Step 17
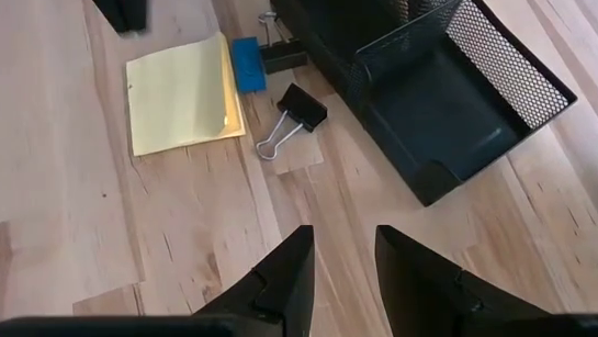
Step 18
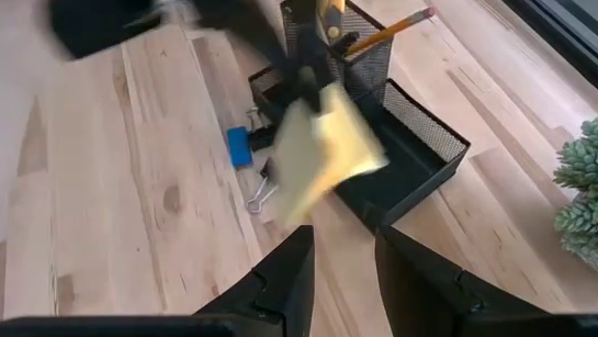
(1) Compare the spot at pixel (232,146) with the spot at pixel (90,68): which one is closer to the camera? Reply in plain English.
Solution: Pretty sure it's the spot at pixel (232,146).
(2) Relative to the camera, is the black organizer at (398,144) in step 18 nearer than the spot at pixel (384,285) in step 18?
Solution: Nope
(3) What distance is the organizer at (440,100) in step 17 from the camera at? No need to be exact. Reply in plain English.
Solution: Estimated at 11 inches.
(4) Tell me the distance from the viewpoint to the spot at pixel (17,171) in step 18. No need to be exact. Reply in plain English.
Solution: Maybe 15 inches.
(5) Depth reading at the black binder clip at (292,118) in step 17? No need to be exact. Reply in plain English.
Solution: Its depth is about 10 inches.
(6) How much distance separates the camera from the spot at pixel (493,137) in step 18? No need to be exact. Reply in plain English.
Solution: About 14 inches.
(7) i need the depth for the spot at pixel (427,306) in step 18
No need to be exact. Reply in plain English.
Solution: Looks like 3 inches.
